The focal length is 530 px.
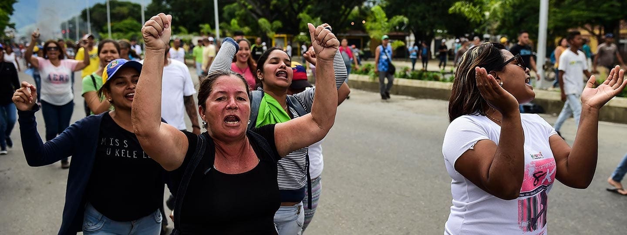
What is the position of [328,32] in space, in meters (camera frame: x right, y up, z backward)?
(0.06, 0.36, -2.22)

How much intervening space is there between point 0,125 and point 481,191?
746cm

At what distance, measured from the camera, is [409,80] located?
14922 millimetres

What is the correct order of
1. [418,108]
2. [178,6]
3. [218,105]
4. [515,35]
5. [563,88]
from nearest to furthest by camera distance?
1. [218,105]
2. [563,88]
3. [418,108]
4. [515,35]
5. [178,6]

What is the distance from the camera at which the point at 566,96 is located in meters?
8.21

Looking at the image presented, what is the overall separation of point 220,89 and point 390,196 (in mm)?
3589

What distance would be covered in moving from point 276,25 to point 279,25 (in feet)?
0.92

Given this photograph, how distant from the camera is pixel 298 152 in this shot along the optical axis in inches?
116

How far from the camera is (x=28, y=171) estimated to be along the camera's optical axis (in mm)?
6891

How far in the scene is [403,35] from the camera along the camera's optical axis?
163 feet

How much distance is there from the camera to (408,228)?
459cm

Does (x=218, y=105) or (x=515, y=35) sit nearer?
(x=218, y=105)

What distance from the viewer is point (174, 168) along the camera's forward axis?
2.08m

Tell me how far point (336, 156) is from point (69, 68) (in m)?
3.98

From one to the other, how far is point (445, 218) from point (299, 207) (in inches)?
86.8

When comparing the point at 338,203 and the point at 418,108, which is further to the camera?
the point at 418,108

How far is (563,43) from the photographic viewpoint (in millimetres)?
14000

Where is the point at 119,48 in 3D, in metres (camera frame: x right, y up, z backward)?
(-2.22, 0.79, -6.05)

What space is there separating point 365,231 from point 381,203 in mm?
744

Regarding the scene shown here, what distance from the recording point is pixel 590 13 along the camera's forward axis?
2409 centimetres

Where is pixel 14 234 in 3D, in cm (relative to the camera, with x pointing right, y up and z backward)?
(-266, -104, -469)

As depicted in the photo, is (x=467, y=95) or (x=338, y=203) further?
(x=338, y=203)

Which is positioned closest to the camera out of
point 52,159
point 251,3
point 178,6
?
point 52,159
